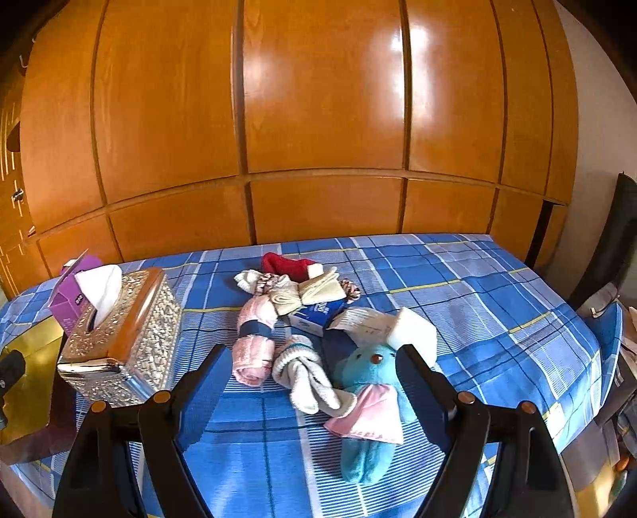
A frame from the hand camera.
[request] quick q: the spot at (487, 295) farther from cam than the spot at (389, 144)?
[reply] No
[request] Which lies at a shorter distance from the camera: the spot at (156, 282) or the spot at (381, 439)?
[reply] spot at (381, 439)
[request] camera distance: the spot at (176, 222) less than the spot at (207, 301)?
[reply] No
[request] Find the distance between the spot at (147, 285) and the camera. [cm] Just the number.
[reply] 24
